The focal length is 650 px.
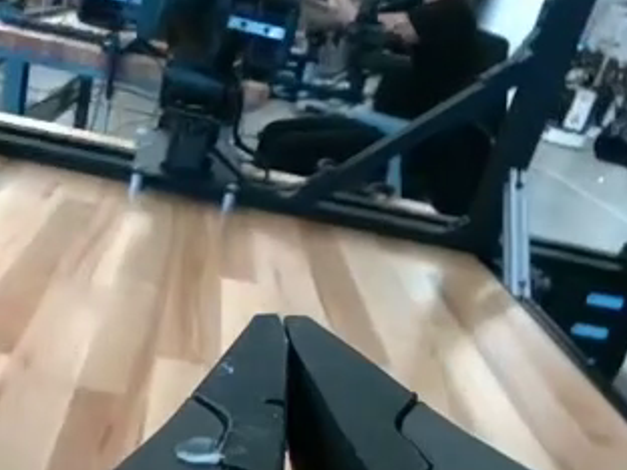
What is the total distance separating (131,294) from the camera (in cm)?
50.4

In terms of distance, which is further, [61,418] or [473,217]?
[473,217]

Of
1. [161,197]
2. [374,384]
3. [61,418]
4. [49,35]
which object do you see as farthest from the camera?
[49,35]

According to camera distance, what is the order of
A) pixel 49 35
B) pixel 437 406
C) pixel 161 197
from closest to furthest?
pixel 437 406
pixel 161 197
pixel 49 35

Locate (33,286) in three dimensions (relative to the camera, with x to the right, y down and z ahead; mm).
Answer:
(-212, 39, 469)

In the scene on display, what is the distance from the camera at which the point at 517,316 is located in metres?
0.689

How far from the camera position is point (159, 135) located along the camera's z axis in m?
0.780

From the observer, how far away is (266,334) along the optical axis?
0.316ft

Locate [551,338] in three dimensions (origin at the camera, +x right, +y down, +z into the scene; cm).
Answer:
(22.4, 9.9, 65.6)

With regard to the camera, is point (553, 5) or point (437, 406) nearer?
point (437, 406)

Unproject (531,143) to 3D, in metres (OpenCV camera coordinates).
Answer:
(0.252, -0.107, 0.810)

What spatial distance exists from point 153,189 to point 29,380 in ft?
1.330

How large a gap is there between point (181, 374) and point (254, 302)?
0.455 ft

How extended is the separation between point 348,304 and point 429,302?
10.0cm

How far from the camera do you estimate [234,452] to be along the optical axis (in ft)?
0.206

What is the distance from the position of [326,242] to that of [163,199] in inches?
7.50

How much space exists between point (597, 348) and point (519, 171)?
282 mm

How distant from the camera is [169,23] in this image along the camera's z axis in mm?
516

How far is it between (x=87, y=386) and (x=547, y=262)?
66.1cm

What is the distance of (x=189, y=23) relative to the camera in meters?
0.522

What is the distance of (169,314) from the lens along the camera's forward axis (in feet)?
1.611

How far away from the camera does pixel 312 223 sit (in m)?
0.796
